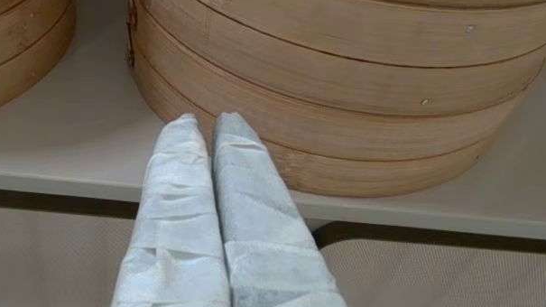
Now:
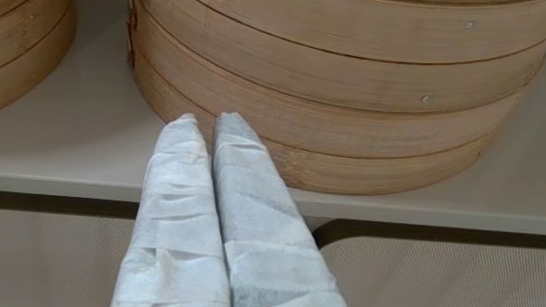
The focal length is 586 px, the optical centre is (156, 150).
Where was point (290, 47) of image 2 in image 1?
[290, 48]
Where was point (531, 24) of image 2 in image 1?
[531, 29]
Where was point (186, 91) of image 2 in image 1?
[185, 91]
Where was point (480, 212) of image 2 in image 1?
[478, 216]
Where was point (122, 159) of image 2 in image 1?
[121, 158]
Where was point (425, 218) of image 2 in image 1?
[423, 221]
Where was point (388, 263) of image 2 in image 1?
[385, 265]
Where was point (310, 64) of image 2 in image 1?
[310, 66]
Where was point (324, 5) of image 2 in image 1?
[325, 7]
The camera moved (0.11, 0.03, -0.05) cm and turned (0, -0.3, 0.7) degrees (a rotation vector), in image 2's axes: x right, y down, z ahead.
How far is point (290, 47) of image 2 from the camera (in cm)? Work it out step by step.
In image 1: (290, 48)
Lens distortion: small
With the camera's turn undone = (290, 48) rotated by (0, 0.3, -0.7) degrees = (292, 46)
Disparity in x = 292 − 290 = 2 px, too small to triangulate
Estimated depth ≈ 26.3 cm
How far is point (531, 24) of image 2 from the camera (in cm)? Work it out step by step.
In image 1: (531, 29)
Lens distortion: small
With the camera's turn undone = (531, 29) rotated by (0, 0.3, -0.7) degrees = (534, 24)
Disparity in x = 534 − 531 = 3 px, too small to triangulate
Estimated depth ≈ 25.2 cm
